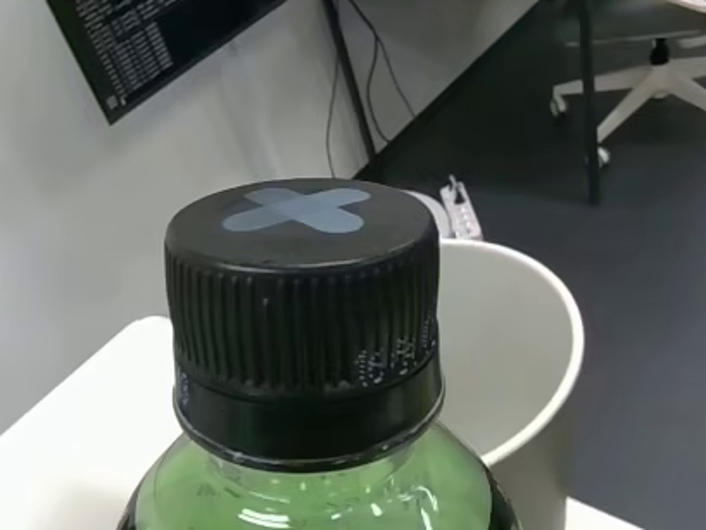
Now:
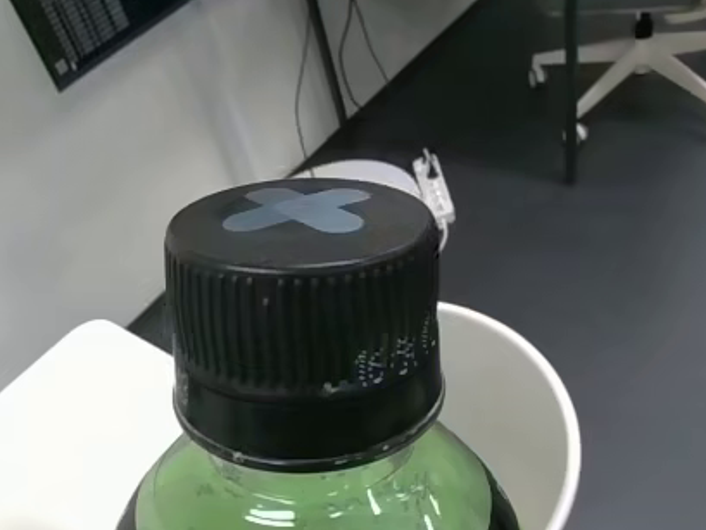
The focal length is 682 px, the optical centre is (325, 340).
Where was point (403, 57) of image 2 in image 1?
[428, 93]
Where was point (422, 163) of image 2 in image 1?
[449, 190]
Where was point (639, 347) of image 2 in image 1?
[668, 354]
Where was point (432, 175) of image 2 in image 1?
[459, 200]
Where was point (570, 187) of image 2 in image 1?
[594, 207]
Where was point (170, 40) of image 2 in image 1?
[209, 83]
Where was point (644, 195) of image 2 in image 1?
[667, 211]
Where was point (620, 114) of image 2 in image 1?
[641, 137]
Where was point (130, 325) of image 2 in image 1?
hidden
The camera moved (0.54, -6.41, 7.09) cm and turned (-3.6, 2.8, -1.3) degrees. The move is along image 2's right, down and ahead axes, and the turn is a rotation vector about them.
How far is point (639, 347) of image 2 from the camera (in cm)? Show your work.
In image 1: (668, 354)
Lens distortion: small
With the camera's turn undone = (668, 354) rotated by (3.6, -2.8, 1.3) degrees = (627, 319)
Shift in y = 319 − 347 = -28 px
Pixels from centre = 319 − 340 = -21 px
Depth = (focal length × move down − pixels from centre × move ahead) / shift = (682 × (-6.41) − (-21) × 7.09) / (-28) = (-4371.62 − (-148.89)) / (-28) = -4222.73 / (-28) = 150.8 cm
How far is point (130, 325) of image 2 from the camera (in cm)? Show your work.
In image 1: hidden, so can't triangulate
Depth by eye ≈ 198.2 cm
